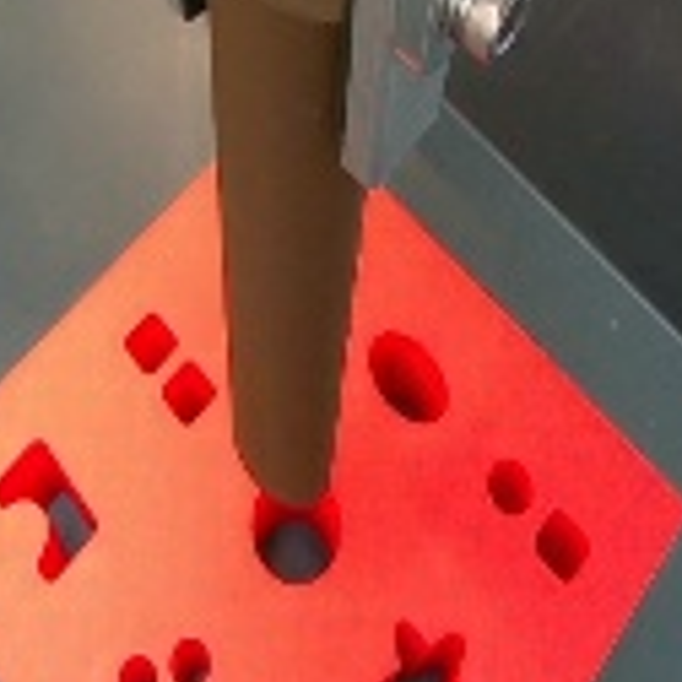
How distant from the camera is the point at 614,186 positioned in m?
0.432

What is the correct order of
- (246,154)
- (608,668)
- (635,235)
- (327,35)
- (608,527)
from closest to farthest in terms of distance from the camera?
(327,35)
(246,154)
(608,527)
(608,668)
(635,235)

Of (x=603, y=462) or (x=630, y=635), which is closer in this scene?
(x=603, y=462)

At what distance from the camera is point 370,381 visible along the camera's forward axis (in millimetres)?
365

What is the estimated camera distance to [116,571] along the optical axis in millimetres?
329

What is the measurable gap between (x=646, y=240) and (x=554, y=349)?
0.199ft

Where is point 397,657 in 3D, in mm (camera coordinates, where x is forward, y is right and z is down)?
(352, 22, 94)

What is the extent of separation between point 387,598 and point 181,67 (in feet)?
0.864

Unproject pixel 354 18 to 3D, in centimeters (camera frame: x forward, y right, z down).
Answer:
(12.3, 0.2, -3.6)

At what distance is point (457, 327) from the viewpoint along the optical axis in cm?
37.8

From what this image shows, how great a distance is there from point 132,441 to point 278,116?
22.8 cm

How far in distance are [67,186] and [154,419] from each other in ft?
0.479

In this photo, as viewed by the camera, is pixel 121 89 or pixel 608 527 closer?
pixel 608 527

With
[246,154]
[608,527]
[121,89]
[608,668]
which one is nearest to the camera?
[246,154]

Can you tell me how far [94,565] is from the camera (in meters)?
0.330

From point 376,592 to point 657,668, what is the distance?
13.4 cm

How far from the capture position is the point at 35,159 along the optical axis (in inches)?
17.69

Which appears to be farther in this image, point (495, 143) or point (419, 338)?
point (495, 143)

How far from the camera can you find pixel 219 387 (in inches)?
14.14

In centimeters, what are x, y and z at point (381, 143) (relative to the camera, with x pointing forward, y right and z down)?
(13.1, 0.6, -2.3)

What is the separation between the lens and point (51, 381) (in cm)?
35.3

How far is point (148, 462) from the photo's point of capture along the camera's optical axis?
0.345m

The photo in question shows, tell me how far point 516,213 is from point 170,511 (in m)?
0.226
